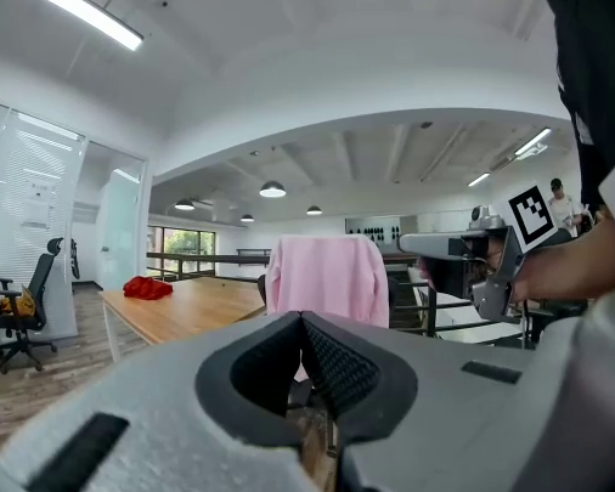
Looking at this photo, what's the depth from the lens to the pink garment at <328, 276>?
Its depth is about 0.54 metres.

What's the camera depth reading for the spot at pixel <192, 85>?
1.98 metres, roughly.

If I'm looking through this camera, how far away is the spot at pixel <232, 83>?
The spot at pixel <232, 83> sits about 1.83 metres away.

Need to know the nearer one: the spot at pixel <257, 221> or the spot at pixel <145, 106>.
The spot at pixel <145, 106>.

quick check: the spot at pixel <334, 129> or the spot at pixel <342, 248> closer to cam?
I'd say the spot at pixel <342, 248>.

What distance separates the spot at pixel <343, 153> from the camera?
It's 4.94 metres away.

